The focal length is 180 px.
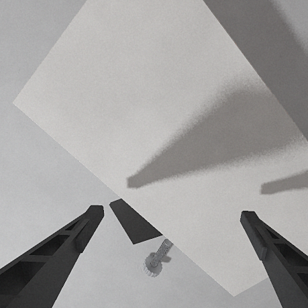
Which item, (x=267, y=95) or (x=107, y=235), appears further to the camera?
(x=107, y=235)

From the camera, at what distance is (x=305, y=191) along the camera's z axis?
112mm

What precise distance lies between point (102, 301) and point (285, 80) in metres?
0.366

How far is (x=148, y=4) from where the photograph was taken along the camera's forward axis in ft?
0.305

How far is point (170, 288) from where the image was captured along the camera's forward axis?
24.9 centimetres

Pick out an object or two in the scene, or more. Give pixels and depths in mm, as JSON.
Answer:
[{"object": "bolt", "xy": [154, 264], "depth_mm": 216}, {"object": "box", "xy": [185, 131], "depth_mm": 111}]

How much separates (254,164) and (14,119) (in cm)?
23.0

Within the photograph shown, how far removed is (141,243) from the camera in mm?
230

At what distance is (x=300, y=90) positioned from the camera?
0.495 ft

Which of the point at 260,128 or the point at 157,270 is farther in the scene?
the point at 157,270

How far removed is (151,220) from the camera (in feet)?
0.444

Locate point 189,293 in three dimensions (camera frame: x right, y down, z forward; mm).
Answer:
(52, 196, 247)

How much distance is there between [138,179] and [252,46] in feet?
0.489

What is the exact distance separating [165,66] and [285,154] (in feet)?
0.306

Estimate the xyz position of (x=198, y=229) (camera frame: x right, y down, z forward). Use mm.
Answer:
(35, 58, 133)

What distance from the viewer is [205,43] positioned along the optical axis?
94 mm

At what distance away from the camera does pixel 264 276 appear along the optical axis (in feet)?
0.457
